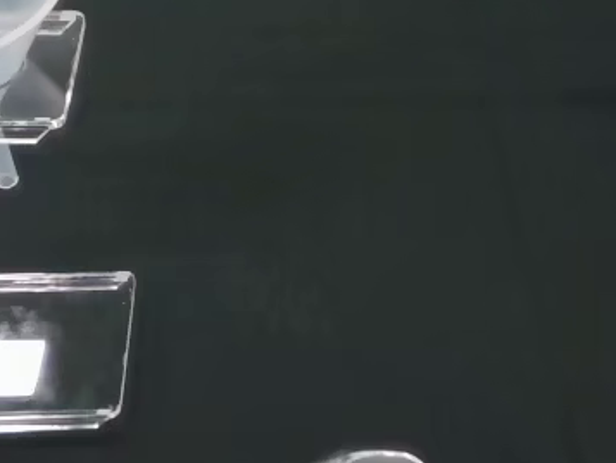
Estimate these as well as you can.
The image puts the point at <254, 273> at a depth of 60 cm.
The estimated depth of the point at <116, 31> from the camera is 77 cm.
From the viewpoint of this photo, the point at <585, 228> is 63 cm away.
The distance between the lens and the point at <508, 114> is 70 cm.
